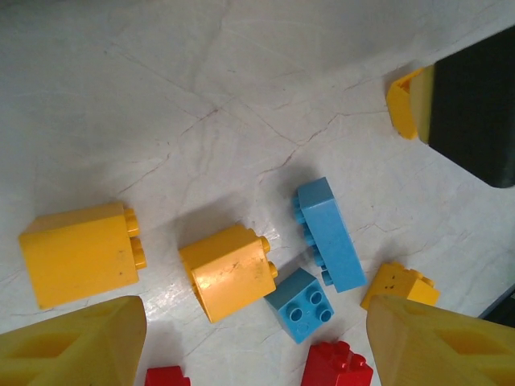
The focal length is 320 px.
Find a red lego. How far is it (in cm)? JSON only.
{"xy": [333, 365], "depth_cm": 20.7}
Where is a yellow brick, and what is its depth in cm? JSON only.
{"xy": [229, 271], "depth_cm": 15.6}
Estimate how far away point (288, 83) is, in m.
0.188
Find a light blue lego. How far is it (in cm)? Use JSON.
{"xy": [299, 303], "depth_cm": 19.3}
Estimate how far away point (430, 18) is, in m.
0.226
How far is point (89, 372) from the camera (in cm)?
6.4
